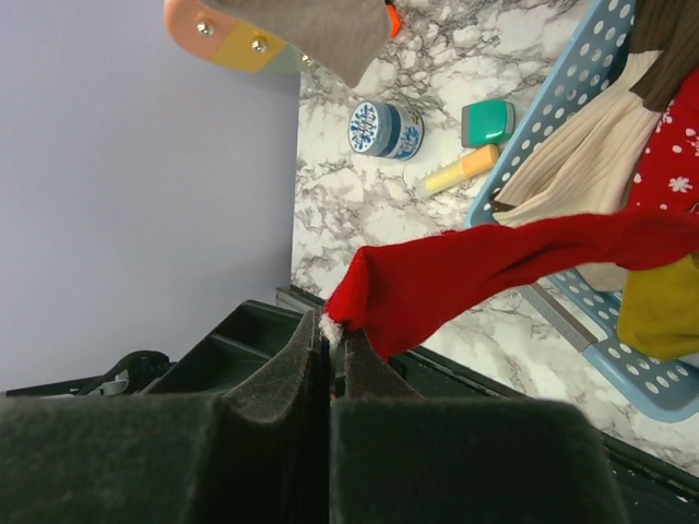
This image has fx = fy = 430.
Prompt: How long would a straight line from the surface at 534,60 to the surface at 335,221 be in m?
Response: I get 0.377 m.

Prompt: For this image, determine the depth of the surface at 332,283. (in m)
Response: I'd estimate 0.713 m.

Prompt: What's the distance from my viewpoint to the surface at 334,225 in m?
Response: About 0.702 m.

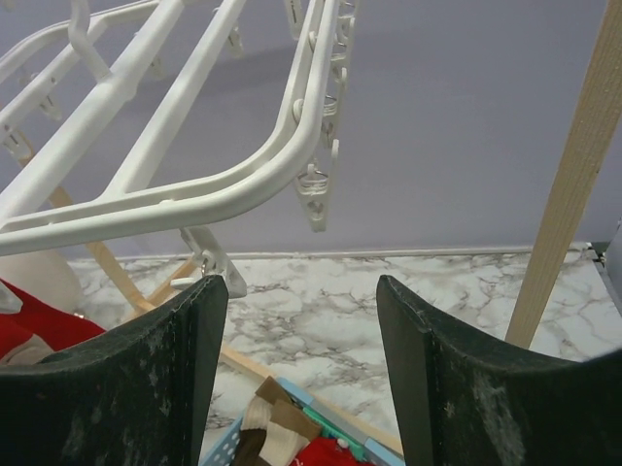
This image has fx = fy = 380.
Prompt: How long would a straight line from the surface at 352,232 to the surface at 379,140 be in m?
Response: I get 0.203 m.

Prompt: For this image, determine the depth of the surface at 319,350. (in m)
Response: I'd estimate 0.606 m.

Prompt: What's the distance from my viewpoint to the surface at 352,232 in m?
Response: About 0.726 m.

